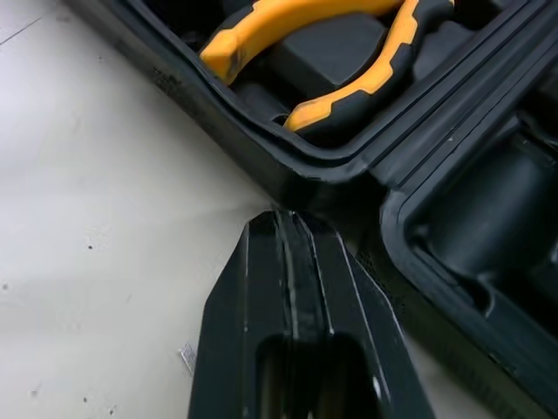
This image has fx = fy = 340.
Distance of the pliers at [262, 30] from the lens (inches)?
It's 4.3 inches away.
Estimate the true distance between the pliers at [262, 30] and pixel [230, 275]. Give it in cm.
I'd say 8.4 centimetres.
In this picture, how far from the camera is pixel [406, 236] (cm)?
Estimated at 8.3 centimetres.
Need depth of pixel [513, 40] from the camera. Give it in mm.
I'd say 122 millimetres.
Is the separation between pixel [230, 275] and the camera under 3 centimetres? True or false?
False
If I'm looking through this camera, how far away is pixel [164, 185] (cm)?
Around 11.2 centimetres.
